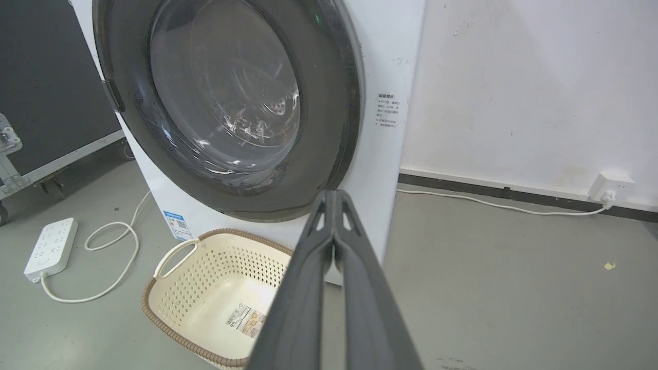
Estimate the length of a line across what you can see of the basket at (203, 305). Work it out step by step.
True span: about 25.8 cm
Edge pixels: (186, 347), (235, 230)
Apparent span = sqrt((235 - 186)^2 + (347 - 230)^2) = 127 px
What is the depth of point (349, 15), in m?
0.307
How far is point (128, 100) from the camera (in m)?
0.468
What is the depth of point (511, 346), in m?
0.520
